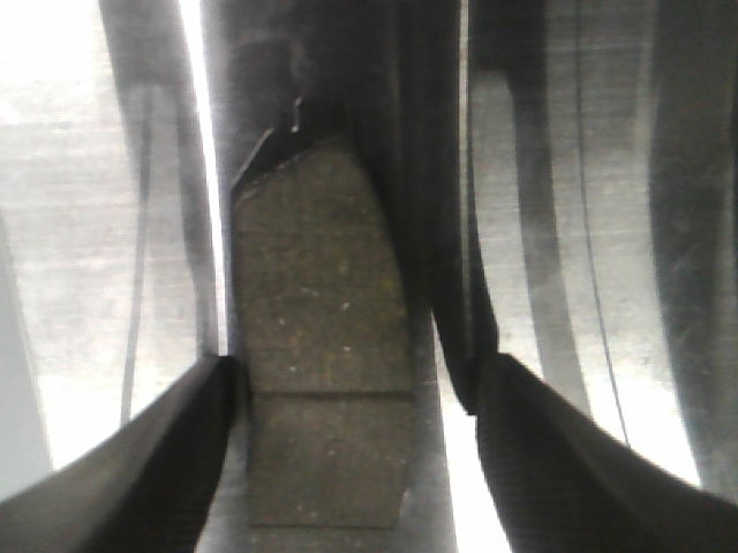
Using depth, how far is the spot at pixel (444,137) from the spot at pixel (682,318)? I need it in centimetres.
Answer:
6.7 cm
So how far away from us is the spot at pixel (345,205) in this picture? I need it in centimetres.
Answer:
10.4 cm
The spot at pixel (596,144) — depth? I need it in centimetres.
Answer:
11.4 cm
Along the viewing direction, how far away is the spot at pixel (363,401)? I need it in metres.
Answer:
0.111 m
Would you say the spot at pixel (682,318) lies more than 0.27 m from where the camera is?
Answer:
No
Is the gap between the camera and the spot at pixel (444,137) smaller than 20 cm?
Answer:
Yes
